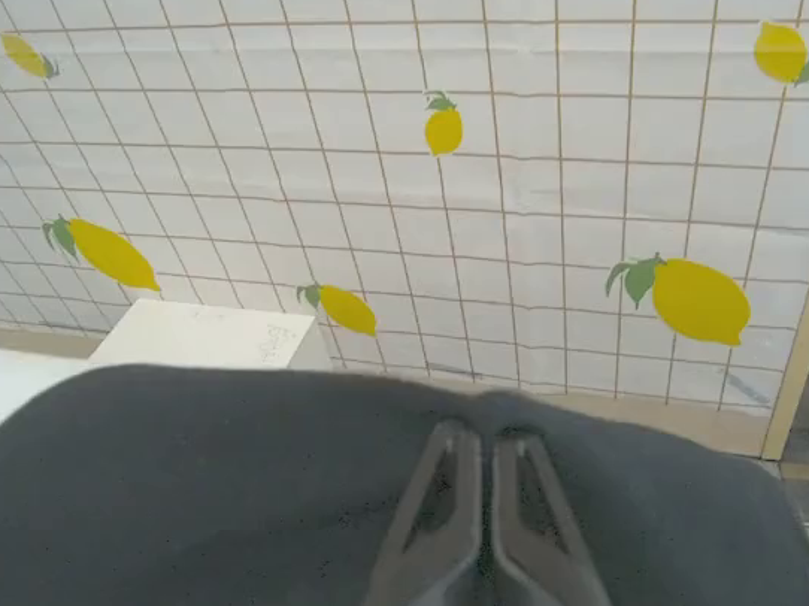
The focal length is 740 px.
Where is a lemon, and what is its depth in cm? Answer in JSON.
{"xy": [700, 297], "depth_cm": 61.5}
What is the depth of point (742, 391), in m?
0.680
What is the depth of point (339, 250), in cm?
68.2
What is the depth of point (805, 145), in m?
0.500
